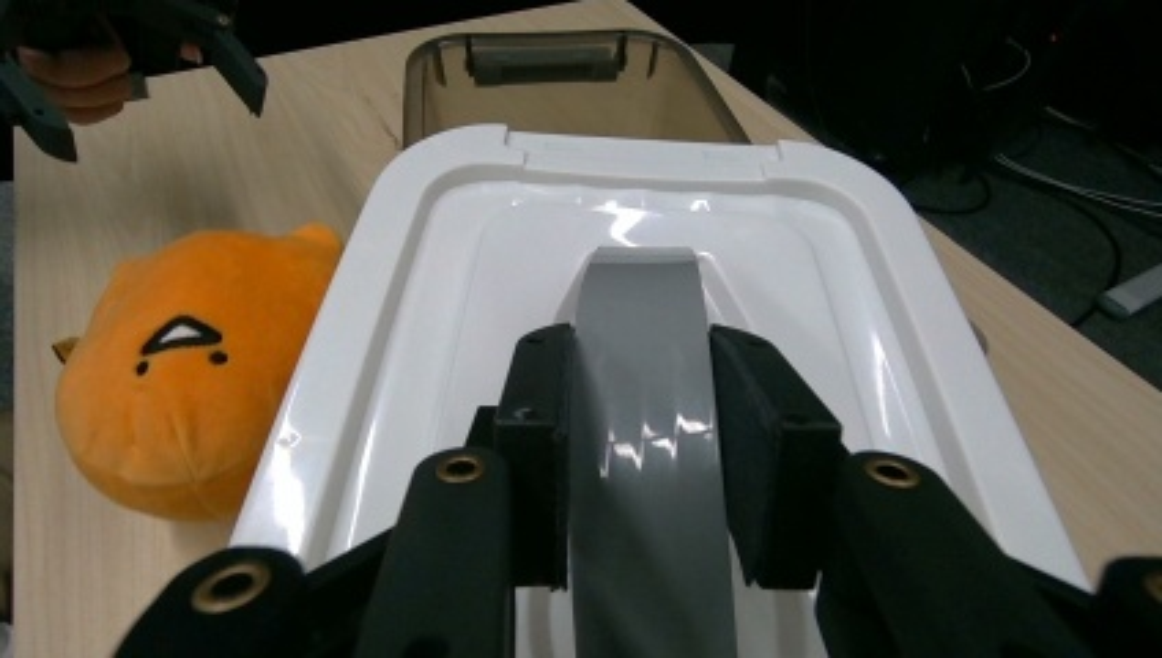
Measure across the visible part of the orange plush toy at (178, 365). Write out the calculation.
True size ≈ 12.0 cm
Edge pixels: (123, 505), (231, 232)
Size in the image = √((231 − 123)² + (505 − 232)²) = 294 px
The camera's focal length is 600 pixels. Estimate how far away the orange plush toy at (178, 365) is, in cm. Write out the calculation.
Distance from the camera = focal length × true size / size in the image = 600 × 12.0 / 294 = 24.5 cm
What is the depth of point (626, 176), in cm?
20.3
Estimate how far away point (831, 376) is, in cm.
16.7
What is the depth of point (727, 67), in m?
1.813
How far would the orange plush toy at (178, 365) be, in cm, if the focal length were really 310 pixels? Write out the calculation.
Distance from the camera = focal length × true size / size in the image = 310 × 12.0 / 294 = 12.7 cm
